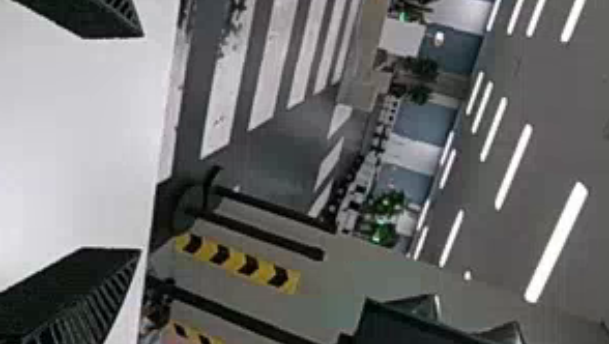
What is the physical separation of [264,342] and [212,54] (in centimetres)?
174.7

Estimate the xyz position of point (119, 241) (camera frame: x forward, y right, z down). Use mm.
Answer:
(706, -291, 108)

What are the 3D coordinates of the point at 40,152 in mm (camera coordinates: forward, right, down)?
(487, -291, -22)

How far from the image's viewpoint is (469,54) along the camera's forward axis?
14.15 m

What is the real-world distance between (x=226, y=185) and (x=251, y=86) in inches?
29.52

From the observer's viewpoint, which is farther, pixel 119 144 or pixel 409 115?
pixel 409 115

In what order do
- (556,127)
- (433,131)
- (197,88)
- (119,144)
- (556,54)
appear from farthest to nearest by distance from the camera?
(433,131) → (556,54) → (556,127) → (197,88) → (119,144)

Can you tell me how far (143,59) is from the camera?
0.61 metres

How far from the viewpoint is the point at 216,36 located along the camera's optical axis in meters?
2.42

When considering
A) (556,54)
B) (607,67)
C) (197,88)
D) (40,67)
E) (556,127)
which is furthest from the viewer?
(556,54)

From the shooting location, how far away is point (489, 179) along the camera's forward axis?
7512 mm

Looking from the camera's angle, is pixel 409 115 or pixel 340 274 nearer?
pixel 340 274

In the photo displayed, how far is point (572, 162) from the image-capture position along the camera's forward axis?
4269 mm

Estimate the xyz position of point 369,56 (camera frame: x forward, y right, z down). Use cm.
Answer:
(742.6, 108.8, -193.0)

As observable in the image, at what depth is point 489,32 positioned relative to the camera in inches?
509.44

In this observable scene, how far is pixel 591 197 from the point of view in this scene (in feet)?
12.08

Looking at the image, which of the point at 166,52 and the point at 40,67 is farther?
the point at 166,52

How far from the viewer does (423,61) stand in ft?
47.38

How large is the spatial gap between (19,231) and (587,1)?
20.937ft

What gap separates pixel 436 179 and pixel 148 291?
13.00 m

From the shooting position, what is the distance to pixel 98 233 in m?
0.65

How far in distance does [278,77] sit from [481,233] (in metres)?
4.65

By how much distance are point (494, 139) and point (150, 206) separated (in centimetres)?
821.0
